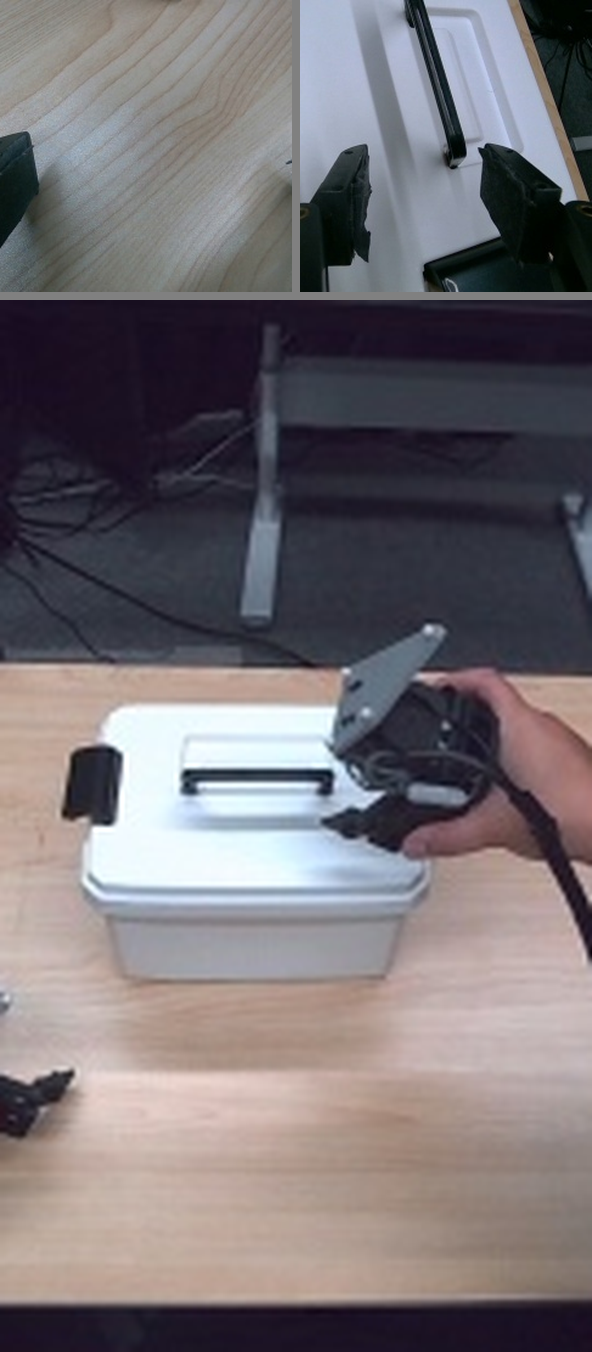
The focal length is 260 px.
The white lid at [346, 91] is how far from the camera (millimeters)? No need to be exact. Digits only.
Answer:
139
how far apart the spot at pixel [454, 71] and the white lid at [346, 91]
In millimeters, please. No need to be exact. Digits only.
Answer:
72
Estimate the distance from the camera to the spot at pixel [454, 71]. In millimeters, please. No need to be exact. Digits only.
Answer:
175
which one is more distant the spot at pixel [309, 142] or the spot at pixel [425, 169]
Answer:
spot at pixel [425, 169]
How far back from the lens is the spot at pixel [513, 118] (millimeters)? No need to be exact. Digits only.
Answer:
184
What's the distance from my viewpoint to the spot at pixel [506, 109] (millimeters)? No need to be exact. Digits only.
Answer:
185
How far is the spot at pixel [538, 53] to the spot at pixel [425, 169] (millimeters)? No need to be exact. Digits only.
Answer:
1520
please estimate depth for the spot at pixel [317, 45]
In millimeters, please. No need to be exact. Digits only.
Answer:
137
